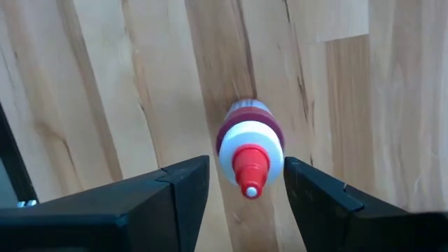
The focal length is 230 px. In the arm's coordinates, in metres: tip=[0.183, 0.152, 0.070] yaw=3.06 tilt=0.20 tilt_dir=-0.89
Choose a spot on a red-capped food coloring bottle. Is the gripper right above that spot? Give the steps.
Red-capped food coloring bottle: pixel (249, 139)
Spot straight below the gripper: (249, 165)
Error right in the image: about 0.000 m
Error up in the image: about 0.016 m
Image right, in the arm's axes = (cos(yaw), sin(yaw)) = (cos(3.06), sin(3.06)) = (-0.997, 0.082)
Image up, in the arm's axes = (-sin(yaw), cos(yaw)) = (-0.082, -0.997)
Move = error right * image right + error up * image up = 0.000 * (-0.997, 0.082) + 0.016 * (-0.082, -0.997) = (-0.001, -0.016) m
New position = tip + move = (0.183, 0.152) + (-0.001, -0.016) = (0.182, 0.136) m
Distance to move = sqrt((-0.001)^2 + (-0.016)^2) = 0.016 m
Lined up (within 0.02 m)? 0.016 < 0.02, so yes
